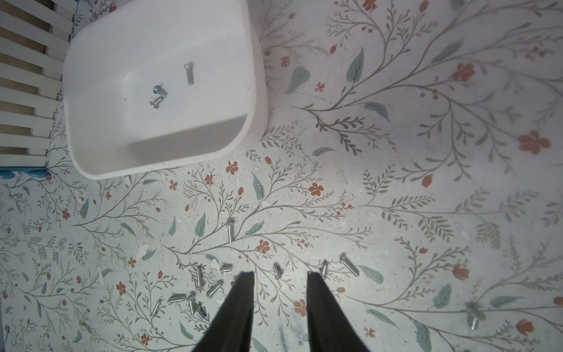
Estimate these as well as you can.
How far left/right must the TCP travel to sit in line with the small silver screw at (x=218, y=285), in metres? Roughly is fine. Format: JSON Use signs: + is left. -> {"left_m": 0.08}
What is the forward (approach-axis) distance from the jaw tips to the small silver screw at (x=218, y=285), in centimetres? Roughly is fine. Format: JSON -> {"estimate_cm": 10}
